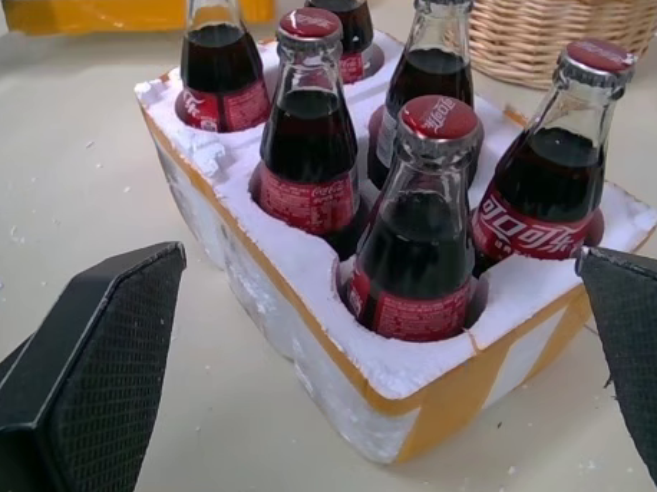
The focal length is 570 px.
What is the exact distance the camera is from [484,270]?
0.884 feet

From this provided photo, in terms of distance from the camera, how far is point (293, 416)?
306mm

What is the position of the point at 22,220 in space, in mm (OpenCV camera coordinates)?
(-225, -19, 403)

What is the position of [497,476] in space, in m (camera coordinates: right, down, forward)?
(0.084, 0.116, 0.291)

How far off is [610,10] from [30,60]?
53.4cm

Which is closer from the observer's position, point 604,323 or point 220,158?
point 604,323

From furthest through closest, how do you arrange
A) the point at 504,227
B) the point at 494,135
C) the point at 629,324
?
the point at 494,135 → the point at 504,227 → the point at 629,324

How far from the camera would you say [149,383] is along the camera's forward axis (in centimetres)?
8.2

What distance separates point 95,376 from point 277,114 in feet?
0.64

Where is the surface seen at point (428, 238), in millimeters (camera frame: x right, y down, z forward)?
(35, -3, 204)

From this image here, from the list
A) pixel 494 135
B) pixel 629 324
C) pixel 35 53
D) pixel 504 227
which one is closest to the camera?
pixel 629 324

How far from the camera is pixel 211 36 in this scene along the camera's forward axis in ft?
0.96

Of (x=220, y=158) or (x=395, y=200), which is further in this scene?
(x=220, y=158)

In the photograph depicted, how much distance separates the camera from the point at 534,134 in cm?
23.4

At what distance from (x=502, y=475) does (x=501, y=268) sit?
0.377 feet

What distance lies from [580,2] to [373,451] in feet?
1.30

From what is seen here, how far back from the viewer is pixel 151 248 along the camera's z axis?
0.310ft

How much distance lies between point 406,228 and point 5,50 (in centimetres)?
53.4

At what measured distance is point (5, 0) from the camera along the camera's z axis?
505 millimetres

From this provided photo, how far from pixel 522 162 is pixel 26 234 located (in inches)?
13.19

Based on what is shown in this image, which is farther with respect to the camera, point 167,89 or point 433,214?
point 167,89

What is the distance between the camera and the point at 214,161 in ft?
0.93

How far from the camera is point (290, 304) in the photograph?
0.830ft
